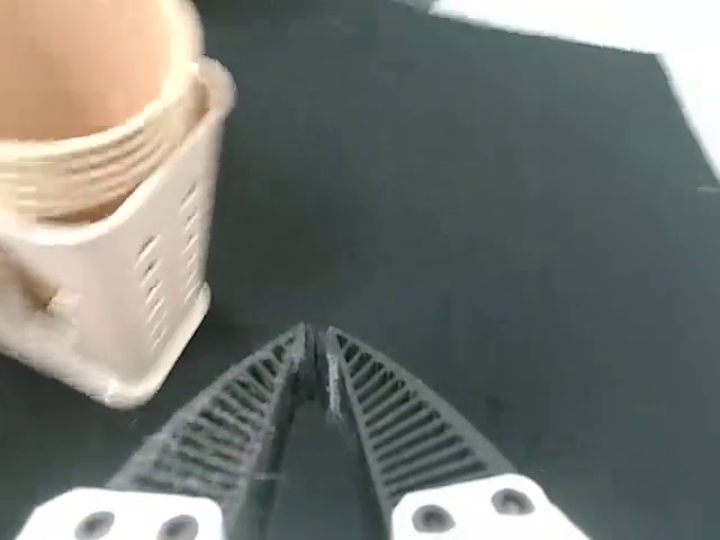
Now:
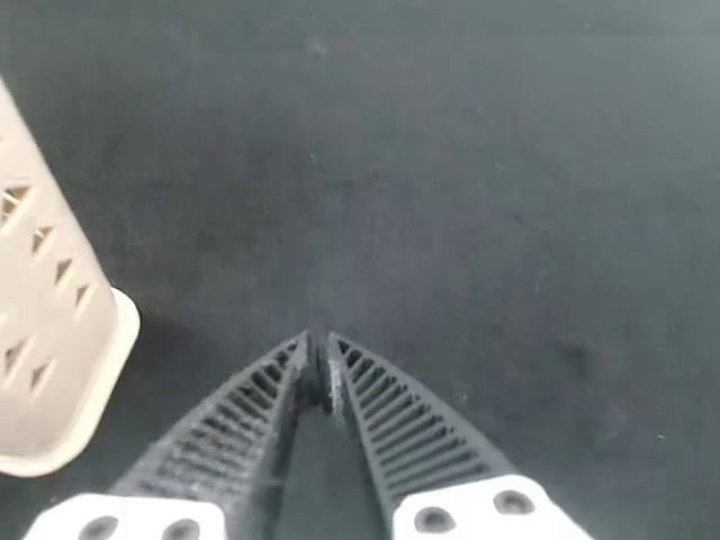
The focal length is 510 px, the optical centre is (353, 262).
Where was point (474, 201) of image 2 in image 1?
[448, 270]
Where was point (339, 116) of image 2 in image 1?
[365, 185]
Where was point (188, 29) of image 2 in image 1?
[267, 94]
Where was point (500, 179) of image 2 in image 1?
[471, 258]
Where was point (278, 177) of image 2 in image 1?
[313, 222]
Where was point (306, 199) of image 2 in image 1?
[330, 243]
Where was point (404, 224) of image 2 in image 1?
[396, 276]
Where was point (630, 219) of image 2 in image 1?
[556, 307]
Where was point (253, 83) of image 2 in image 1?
[308, 147]
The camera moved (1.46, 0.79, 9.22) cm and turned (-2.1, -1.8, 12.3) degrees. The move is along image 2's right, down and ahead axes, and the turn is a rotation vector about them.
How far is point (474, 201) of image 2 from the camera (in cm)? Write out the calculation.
In image 1: (448, 270)
Lens distortion: small
Corrected for the turn = (448, 270) rotated by (2.1, 1.8, -12.3) degrees = (462, 229)
Parallax in y = 229 - 201 = 28 px
Pixels from centre = 229 - 262 = -33 px
Depth = (focal length · move down - pixels from centre · move ahead) / parallax = (510 · 0.79 - (-33) · 9.22) / 28 = (402.9 - (-304.26)) / 28 = 707.16 / 28 = 25.3 cm
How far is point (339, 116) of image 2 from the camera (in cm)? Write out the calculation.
In image 1: (365, 185)
Lens distortion: small
Corrected for the turn = (365, 185) rotated by (2.1, 1.8, -12.3) degrees = (362, 163)
Parallax in y = 163 - 116 = 47 px
Pixels from centre = 163 - 262 = -99 px
Depth = (focal length · move down - pixels from centre · move ahead) / parallax = (510 · 0.79 - (-99) · 9.22) / 47 = (402.9 - (-912.78)) / 47 = 1315.68 / 47 = 28.0 cm
